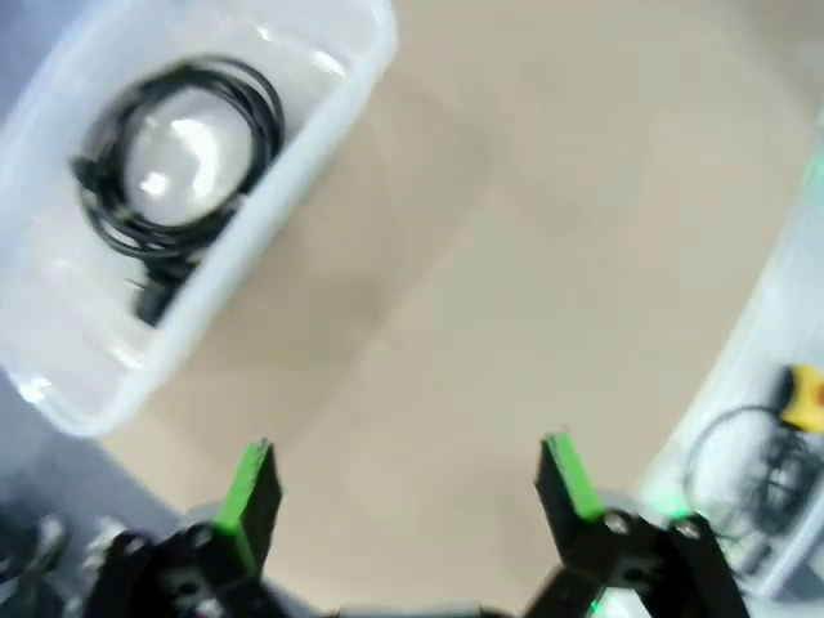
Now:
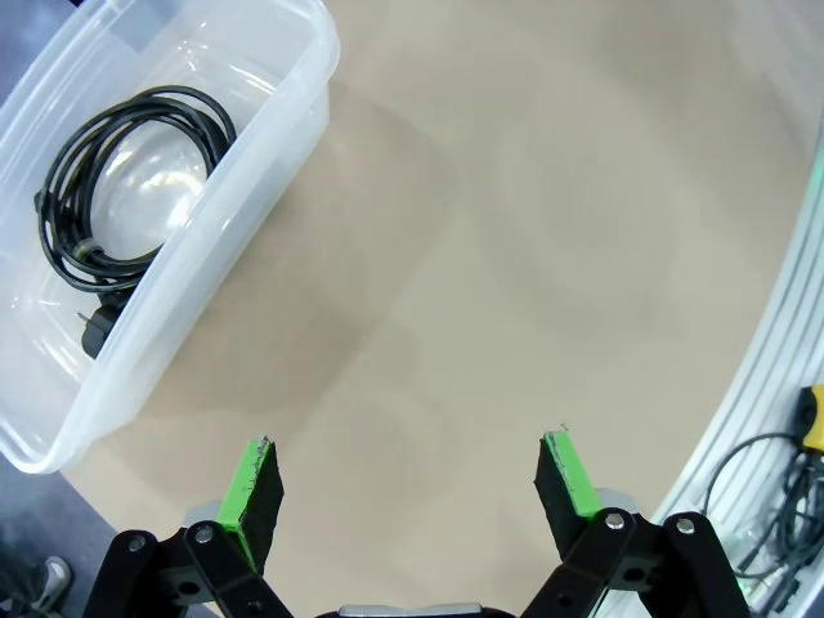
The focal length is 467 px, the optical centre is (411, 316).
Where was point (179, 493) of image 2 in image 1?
[217, 447]
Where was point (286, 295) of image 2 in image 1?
[326, 262]
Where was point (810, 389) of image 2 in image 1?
[790, 367]
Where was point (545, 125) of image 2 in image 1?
[569, 114]
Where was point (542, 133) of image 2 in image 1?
[566, 121]
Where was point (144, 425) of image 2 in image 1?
[183, 383]
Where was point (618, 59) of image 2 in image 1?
[639, 55]
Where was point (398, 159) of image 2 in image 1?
[433, 138]
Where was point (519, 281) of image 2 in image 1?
[539, 257]
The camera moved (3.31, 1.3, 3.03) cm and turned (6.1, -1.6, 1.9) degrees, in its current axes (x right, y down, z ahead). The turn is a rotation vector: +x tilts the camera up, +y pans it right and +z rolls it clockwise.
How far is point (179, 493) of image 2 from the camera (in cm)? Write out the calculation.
Match in image 1: (217, 447)
Lens distortion: too large to triangulate
Depth ≈ 31.1 cm
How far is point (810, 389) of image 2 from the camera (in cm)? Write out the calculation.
Match in image 1: (790, 367)
Lens distortion: too large to triangulate
Depth ≈ 44.2 cm
